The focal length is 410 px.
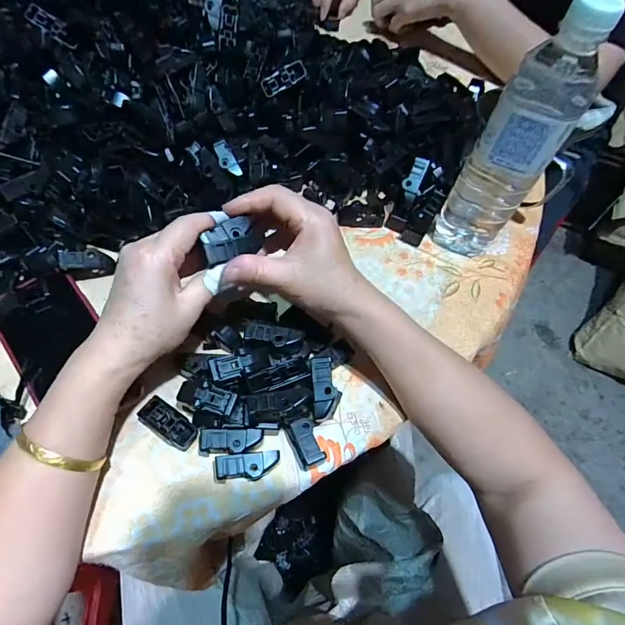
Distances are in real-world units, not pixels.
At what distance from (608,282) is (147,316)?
5.521 feet

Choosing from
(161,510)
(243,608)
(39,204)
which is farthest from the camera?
(243,608)

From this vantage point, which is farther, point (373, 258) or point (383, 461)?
point (383, 461)

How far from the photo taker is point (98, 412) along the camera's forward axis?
0.26 m

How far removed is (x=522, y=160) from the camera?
0.36 meters

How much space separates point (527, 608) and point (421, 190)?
0.37 metres

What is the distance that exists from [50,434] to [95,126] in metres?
0.30

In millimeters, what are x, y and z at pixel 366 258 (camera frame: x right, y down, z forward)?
(55, -54, 441)

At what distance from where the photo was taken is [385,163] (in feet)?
1.59

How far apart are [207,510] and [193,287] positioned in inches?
6.57

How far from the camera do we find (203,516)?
0.944 ft

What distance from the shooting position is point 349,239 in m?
0.46

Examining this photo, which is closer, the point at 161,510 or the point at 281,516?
the point at 161,510

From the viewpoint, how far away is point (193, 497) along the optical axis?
0.30 meters

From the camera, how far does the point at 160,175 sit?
40.9 cm

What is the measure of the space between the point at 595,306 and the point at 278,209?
5.289 feet

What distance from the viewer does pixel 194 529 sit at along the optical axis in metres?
0.28

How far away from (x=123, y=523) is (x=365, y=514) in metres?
0.43

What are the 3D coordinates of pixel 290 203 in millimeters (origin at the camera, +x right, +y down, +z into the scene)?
(-17, -75, 295)

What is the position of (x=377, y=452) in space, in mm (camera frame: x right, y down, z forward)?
(95, 208, 590)

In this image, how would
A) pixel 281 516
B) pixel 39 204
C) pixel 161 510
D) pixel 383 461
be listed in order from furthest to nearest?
1. pixel 281 516
2. pixel 383 461
3. pixel 39 204
4. pixel 161 510

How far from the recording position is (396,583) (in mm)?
490

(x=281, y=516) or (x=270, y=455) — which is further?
(x=281, y=516)
